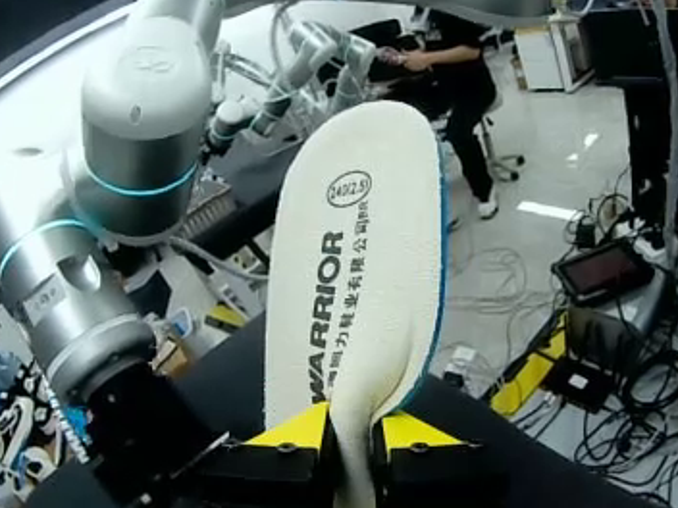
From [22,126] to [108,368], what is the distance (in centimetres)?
448.3

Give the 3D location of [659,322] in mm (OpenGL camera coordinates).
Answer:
(903, -191, -877)

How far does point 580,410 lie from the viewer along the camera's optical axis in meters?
0.903

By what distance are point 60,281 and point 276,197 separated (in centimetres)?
105.2

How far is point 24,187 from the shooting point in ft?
0.828

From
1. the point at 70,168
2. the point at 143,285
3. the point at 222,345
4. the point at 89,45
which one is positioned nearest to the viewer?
the point at 70,168

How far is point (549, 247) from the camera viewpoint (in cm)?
165.8

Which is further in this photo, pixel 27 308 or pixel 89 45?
pixel 89 45

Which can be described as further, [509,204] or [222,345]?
[509,204]

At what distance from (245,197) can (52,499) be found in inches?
41.54

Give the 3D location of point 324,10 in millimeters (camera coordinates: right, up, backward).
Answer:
(-187, 2727, -3979)

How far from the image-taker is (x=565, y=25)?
297.4cm

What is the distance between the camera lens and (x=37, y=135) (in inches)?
127.86

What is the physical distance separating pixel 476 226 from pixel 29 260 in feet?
6.670

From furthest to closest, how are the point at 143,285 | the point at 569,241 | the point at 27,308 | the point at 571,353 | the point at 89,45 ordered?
the point at 89,45 → the point at 569,241 → the point at 143,285 → the point at 571,353 → the point at 27,308

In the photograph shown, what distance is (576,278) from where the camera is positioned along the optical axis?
3.193 feet

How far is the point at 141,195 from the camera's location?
27.5 centimetres

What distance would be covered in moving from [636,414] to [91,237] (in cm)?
116.8

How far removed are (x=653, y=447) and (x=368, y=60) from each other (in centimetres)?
168.6

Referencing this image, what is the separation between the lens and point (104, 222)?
0.282 metres

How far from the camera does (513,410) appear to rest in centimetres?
105.3

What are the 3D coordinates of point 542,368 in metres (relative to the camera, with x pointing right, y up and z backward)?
(0.621, -0.352, -1.104)
